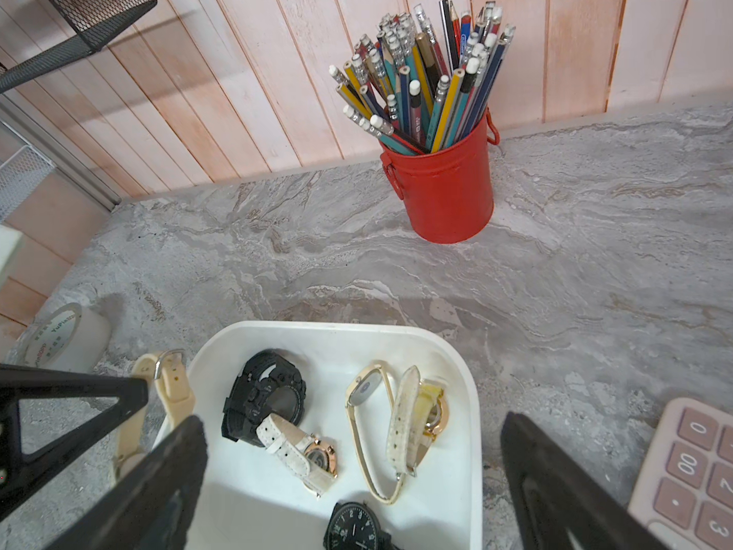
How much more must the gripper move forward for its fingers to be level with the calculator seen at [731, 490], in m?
0.049
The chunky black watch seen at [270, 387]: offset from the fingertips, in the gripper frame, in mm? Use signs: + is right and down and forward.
-75, 144, 143
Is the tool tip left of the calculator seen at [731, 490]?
Yep
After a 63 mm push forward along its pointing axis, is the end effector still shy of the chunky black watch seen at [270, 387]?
Yep
